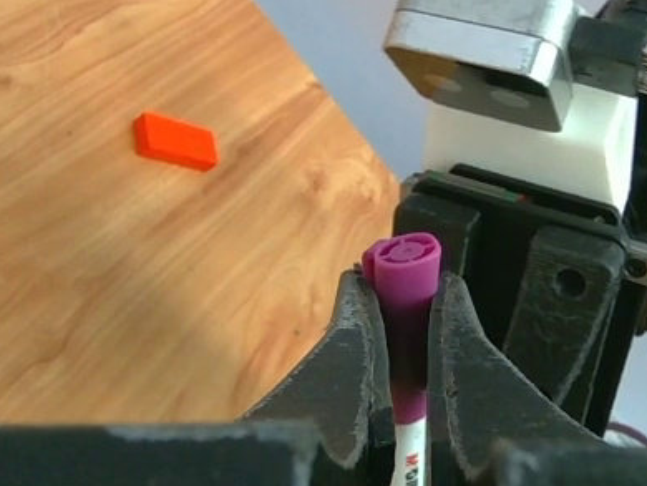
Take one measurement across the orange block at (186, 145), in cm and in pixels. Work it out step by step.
Actual span: about 5.2 cm
Edges: (135, 131), (218, 154)
Apparent span = sqrt((218 - 135)^2 + (154 - 131)^2) = 86 px
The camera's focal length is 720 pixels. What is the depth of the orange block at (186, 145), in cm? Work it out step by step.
Distance from the camera = focal length * actual span / apparent span = 720 * 5.2 / 86 = 43.5 cm
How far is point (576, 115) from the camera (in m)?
0.177
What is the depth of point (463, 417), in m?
0.078
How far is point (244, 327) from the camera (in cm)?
42.3
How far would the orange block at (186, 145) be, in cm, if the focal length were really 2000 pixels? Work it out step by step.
Distance from the camera = focal length * actual span / apparent span = 2000 * 5.2 / 86 = 120.9 cm
